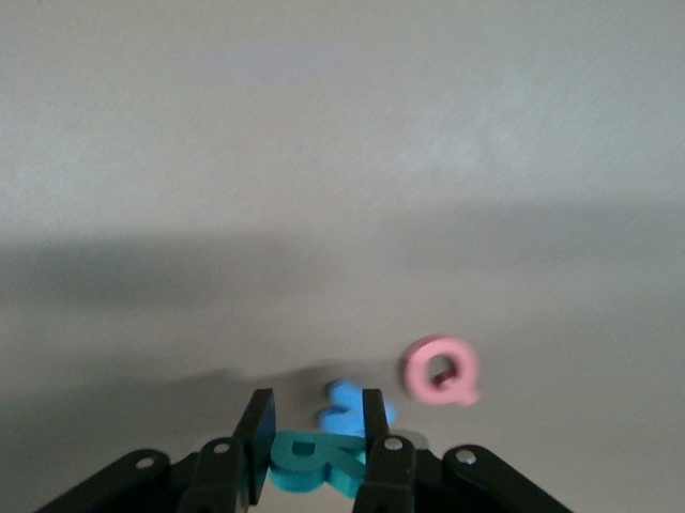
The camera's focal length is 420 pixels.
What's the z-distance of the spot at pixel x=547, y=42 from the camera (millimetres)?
186 millimetres.

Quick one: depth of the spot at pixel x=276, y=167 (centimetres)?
18.3 centimetres.

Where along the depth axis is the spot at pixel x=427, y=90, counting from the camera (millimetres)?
184 millimetres.

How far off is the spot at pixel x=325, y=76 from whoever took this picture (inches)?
7.1 inches.

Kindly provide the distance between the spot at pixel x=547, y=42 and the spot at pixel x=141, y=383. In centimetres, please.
24.2 centimetres.

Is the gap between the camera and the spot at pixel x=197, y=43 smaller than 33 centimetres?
Yes.

